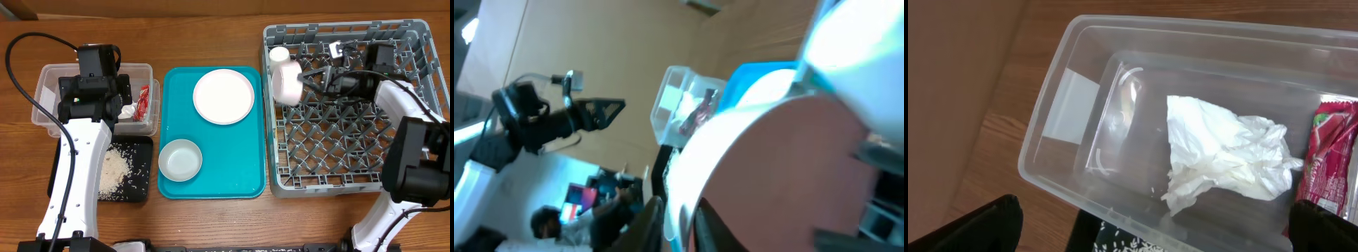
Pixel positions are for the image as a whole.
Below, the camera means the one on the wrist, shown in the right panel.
Prompt: Identify the one nearer the gripper fingertips: the crumpled white tissue @ [1226, 154] or the red wrapper @ [1327, 158].
Response: the crumpled white tissue

